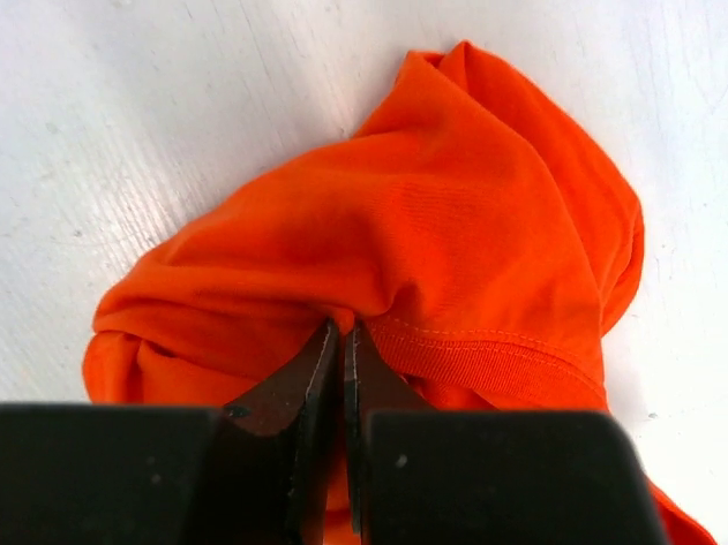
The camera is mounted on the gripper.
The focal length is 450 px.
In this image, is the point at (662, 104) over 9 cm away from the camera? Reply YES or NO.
YES
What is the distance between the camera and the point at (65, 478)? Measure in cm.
About 3.1 cm
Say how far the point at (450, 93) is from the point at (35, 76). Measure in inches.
About 5.9 in
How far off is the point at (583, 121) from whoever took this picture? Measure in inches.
About 8.0 in
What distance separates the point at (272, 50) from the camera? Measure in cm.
About 17.5 cm
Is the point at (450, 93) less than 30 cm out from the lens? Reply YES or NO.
YES
